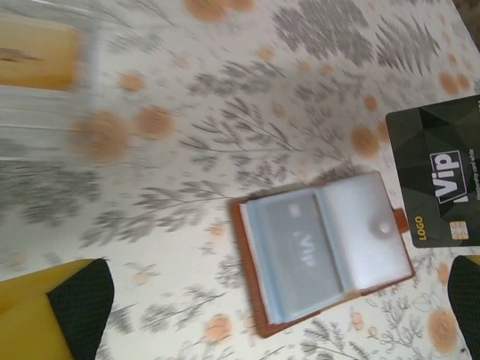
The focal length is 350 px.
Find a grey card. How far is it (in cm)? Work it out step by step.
Location: (292, 244)
Edges: (282, 193), (315, 309)
Size in pixels = √((315 - 282)² + (309 - 193)²) = 121 px
Actual size ≈ 9.4 cm
Distance = focal length · actual size / size in pixels = 350 · 9.4 / 121 = 27.2 cm
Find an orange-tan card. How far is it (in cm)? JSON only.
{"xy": [25, 58], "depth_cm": 20.0}
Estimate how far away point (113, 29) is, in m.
0.287
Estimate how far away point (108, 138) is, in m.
0.255
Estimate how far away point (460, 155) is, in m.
0.186
